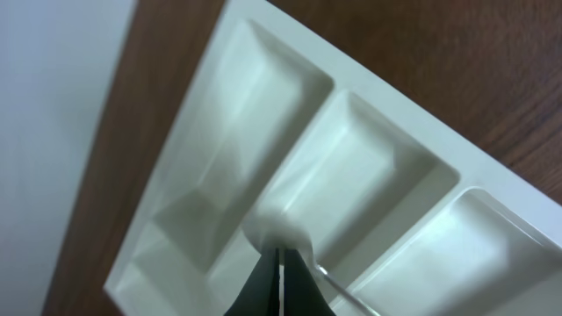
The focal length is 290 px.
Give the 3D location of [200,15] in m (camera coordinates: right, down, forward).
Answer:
(-0.084, -0.154, 0.308)

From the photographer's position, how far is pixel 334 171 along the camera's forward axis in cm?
26.4

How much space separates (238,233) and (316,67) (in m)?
0.167

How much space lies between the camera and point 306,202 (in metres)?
0.283

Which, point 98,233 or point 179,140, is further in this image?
point 98,233

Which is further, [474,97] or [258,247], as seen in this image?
[258,247]

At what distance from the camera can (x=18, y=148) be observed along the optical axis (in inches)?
14.71

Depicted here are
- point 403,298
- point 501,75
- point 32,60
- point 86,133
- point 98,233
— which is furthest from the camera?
point 98,233

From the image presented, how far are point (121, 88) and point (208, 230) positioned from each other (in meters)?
0.231

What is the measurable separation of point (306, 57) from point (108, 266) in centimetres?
49.0

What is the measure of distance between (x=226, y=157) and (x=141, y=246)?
171 mm

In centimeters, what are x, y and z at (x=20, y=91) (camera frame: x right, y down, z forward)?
(-30.4, -7.7, 33.2)

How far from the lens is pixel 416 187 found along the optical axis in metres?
0.229

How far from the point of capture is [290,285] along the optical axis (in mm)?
67

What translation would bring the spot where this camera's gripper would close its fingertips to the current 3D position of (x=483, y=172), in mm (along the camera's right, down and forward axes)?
(124, -25, 75)

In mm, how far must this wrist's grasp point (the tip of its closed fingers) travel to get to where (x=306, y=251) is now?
203

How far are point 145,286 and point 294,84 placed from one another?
360 mm

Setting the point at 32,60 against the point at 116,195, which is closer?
the point at 32,60

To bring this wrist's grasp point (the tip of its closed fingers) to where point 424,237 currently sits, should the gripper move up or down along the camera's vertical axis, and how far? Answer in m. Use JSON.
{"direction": "down", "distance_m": 0.032}

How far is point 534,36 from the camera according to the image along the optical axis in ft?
0.605

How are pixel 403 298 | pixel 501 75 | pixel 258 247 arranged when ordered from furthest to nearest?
pixel 258 247
pixel 403 298
pixel 501 75

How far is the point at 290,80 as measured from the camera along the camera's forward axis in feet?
0.885

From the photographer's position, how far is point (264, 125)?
29.0 centimetres

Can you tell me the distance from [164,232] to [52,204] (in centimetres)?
29.1

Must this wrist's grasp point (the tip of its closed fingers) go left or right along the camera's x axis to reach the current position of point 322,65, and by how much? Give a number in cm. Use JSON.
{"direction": "right", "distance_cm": 3.2}

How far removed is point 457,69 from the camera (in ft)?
0.678

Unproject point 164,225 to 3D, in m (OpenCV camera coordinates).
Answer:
(-0.132, 0.079, 0.329)
